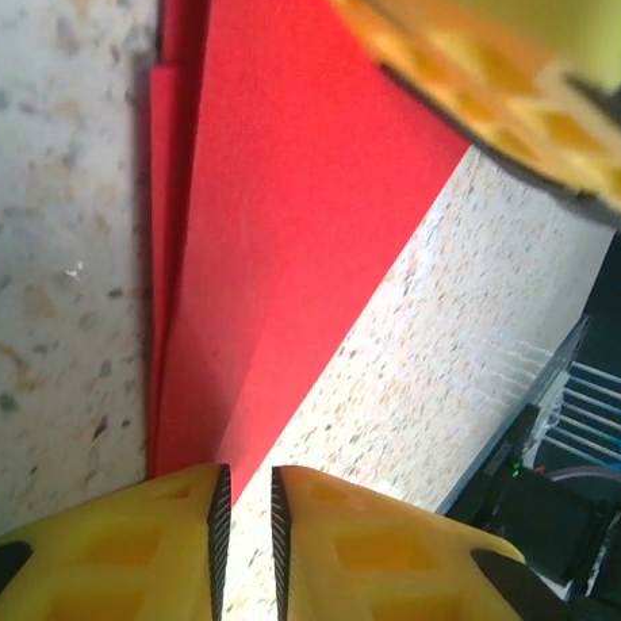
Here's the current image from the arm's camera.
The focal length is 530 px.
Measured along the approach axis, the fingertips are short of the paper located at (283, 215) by 0.01 metres.
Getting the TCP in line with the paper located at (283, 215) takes 0.00 metres right and 0.05 metres up.
